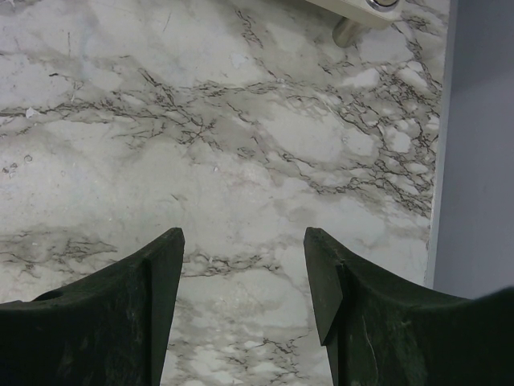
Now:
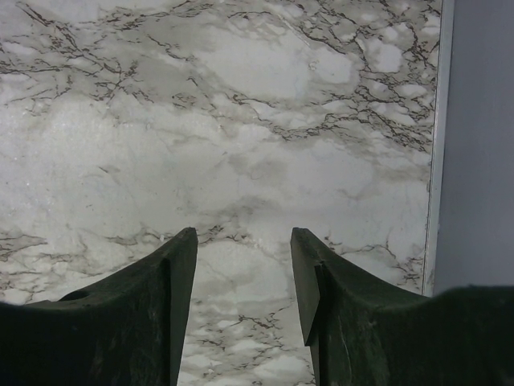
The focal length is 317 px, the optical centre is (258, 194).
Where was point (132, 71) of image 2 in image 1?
[211, 126]
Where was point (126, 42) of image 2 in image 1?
[210, 105]
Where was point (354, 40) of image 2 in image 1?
[376, 126]
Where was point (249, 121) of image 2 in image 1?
[293, 175]
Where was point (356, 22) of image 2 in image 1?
[378, 113]
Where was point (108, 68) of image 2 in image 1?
[193, 121]
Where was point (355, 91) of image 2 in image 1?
[375, 163]
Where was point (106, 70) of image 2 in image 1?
[192, 122]
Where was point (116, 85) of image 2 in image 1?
[197, 134]
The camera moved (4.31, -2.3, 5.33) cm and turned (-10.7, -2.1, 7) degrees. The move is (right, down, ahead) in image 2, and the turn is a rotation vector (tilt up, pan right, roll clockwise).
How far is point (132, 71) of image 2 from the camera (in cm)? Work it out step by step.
Same point in image 1: (211, 126)
Lens distortion: small
Corrected for the turn = (211, 126) rotated by (10.7, 2.1, -7) degrees = (208, 67)
Disparity in x = 208 − 132 = 76 px
Pixels from centre = 208 − 258 = -50 px
Depth = (focal length × move right − pixels from centre × move ahead) / disparity = (317 × 4.31 − (-50) × 5.33) / 76 = (1366.27 − (-266.5)) / 76 = 1632.77 / 76 = 21.5 cm
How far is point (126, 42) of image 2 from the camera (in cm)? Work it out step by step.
Same point in image 1: (210, 105)
Lens distortion: small
Corrected for the turn = (210, 105) rotated by (10.7, 2.1, -7) degrees = (204, 44)
Disparity in x = 204 − 126 = 78 px
Pixels from centre = 204 − 258 = -54 px
Depth = (focal length × move right − pixels from centre × move ahead) / disparity = (317 × 4.31 − (-54) × 5.33) / 78 = (1366.27 − (-287.82)) / 78 = 1654.09 / 78 = 21.2 cm
